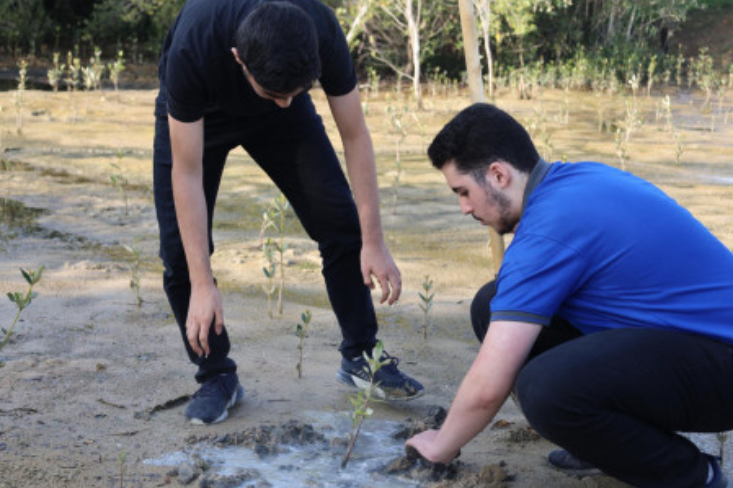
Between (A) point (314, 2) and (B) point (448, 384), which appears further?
(B) point (448, 384)

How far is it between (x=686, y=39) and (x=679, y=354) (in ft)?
75.6

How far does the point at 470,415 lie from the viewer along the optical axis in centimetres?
285

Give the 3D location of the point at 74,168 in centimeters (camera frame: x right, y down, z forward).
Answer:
(-278, -71, 941)

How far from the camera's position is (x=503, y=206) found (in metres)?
2.99

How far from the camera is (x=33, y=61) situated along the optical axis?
20942 millimetres

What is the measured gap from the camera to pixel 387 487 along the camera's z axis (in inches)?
128

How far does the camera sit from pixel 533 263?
2.73 meters

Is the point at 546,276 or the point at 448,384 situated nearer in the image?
the point at 546,276

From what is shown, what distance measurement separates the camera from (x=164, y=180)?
146 inches

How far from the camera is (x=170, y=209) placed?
369cm

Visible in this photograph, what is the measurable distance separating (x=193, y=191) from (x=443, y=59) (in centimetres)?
1674

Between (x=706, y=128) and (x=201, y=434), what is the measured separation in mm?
11512

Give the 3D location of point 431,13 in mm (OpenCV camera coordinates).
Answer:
(1169, -4115, 17399)

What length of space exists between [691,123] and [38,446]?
12.4 m

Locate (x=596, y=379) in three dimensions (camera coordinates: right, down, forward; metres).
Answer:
(0.66, 0.39, 2.78)

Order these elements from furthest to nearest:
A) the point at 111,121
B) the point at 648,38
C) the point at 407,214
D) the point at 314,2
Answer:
the point at 648,38 → the point at 111,121 → the point at 407,214 → the point at 314,2

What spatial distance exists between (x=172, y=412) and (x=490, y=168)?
1.73 metres

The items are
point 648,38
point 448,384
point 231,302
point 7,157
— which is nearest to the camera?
point 448,384

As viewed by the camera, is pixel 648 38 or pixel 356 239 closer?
pixel 356 239

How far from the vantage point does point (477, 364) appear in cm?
279

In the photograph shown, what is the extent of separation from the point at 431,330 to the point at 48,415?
2.06 m

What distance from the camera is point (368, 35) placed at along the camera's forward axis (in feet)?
58.3
